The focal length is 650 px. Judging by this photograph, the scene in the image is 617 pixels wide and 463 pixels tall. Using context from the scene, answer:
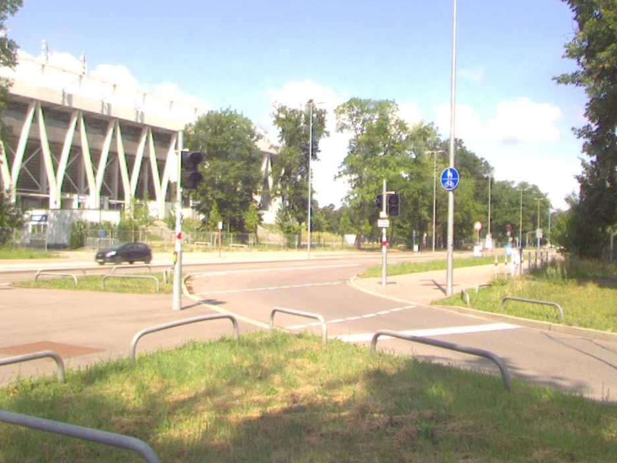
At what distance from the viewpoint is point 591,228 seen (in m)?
34.4

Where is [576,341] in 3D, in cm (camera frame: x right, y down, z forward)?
(432, 170, 1045)

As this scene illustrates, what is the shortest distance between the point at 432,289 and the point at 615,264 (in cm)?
1503

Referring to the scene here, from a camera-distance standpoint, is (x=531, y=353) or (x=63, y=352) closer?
(x=63, y=352)

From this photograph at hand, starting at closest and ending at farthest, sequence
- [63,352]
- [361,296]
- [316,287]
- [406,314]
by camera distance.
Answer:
[63,352]
[406,314]
[361,296]
[316,287]

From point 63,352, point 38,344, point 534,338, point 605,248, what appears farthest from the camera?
point 605,248

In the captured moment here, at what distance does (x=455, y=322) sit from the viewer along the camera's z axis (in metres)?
12.8

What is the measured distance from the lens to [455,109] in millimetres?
18148

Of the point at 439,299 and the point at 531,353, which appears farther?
the point at 439,299

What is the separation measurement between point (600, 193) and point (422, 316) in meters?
21.7

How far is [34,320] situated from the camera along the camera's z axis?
1113 cm

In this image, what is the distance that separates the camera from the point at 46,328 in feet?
33.4

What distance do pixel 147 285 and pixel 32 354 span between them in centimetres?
1038

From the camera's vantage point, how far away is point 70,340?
9167mm

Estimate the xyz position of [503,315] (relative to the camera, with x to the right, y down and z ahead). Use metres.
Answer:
(3.91, 1.63, 13.02)

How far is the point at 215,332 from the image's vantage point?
10060 millimetres

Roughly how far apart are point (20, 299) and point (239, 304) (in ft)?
15.7

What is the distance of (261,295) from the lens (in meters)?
17.6

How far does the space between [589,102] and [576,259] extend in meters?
15.4

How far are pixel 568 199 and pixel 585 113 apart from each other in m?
19.0

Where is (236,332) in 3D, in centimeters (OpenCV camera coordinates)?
(-112, 150, 1007)

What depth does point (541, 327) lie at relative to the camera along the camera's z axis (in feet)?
39.1
